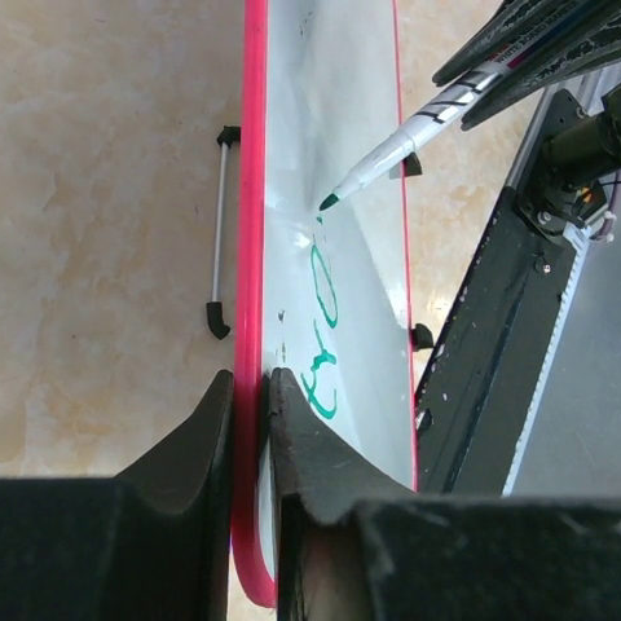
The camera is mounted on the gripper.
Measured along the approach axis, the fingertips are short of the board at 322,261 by 6.4 centimetres.
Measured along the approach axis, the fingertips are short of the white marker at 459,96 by 8.4 centimetres.
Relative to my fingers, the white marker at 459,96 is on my right.
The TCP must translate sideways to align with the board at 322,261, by 2.5 centimetres to the right.
